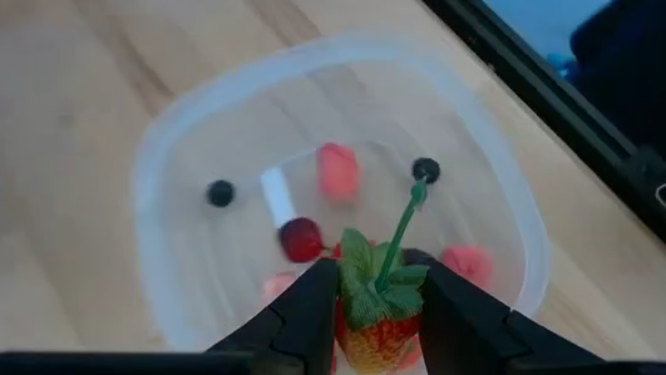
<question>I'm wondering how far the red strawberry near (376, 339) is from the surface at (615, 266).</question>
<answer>Roughly 18.9 cm</answer>
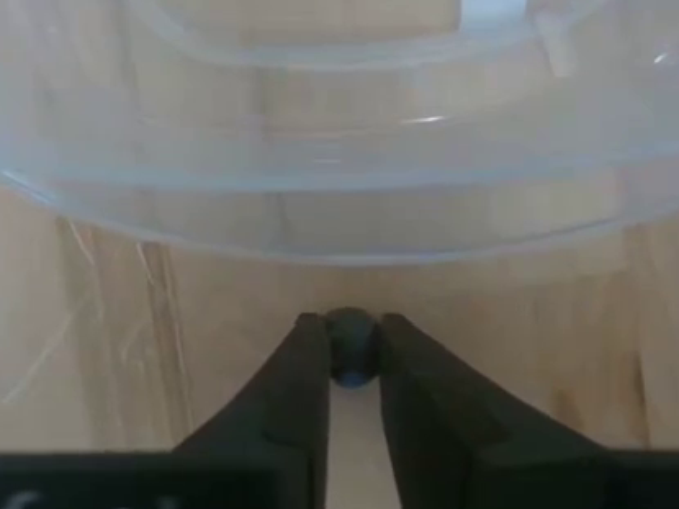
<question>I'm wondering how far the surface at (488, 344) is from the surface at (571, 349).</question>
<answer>Roughly 1.7 cm</answer>
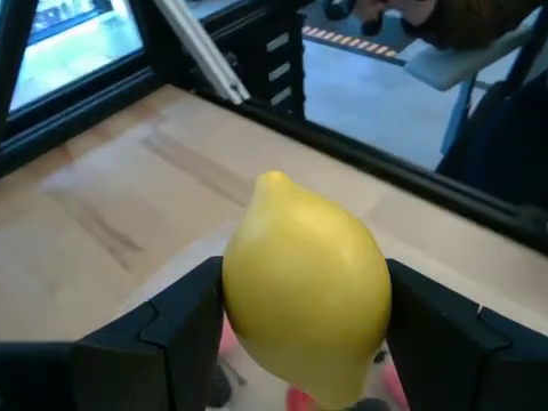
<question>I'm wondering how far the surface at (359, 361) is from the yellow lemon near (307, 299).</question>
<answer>Roughly 2.1 cm</answer>
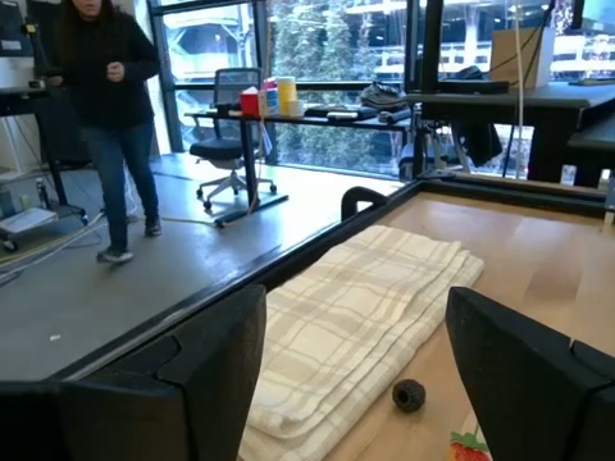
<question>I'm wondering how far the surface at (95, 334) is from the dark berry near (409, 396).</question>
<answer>Roughly 182.9 cm</answer>
